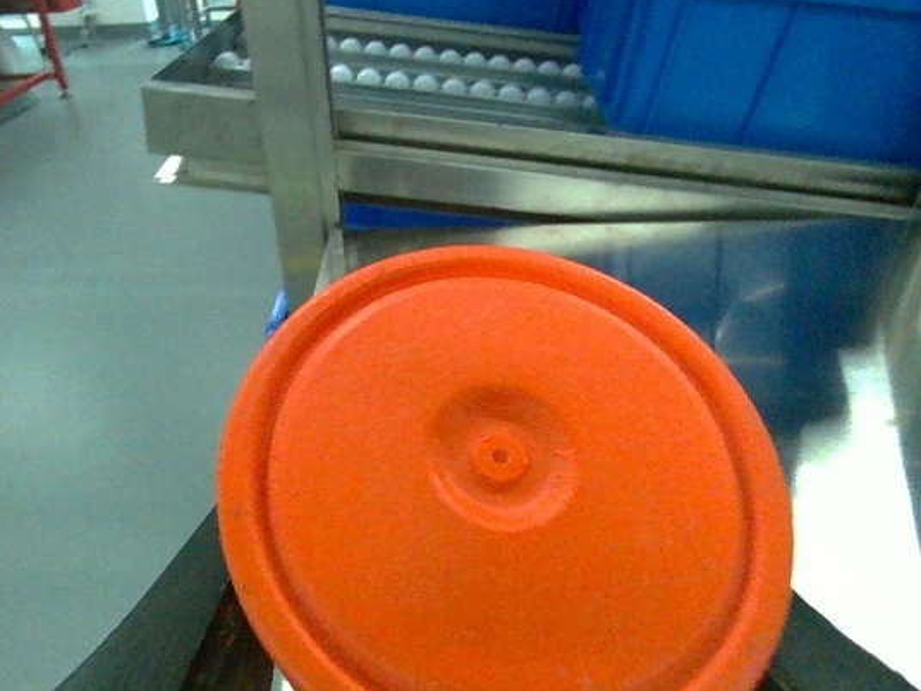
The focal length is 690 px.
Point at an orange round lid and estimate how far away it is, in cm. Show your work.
Pixel: (502, 490)
Endpoints: (219, 484), (784, 484)
Span in the image = 784 − 219 = 565 px
Physical span ≈ 5.4 cm
Depth = focal length × physical span / span in the image = 690 × 5.4 / 565 = 6.6 cm
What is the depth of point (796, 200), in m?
0.67
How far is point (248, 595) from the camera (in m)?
0.06
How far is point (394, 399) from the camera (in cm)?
6.5
